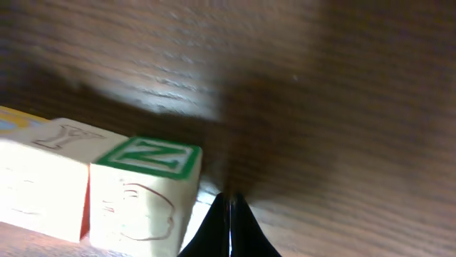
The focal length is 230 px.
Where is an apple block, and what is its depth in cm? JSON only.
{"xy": [50, 150], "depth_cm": 7.0}
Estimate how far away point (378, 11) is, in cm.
7.8
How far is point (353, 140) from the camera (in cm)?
8.9
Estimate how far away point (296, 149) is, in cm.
9.1
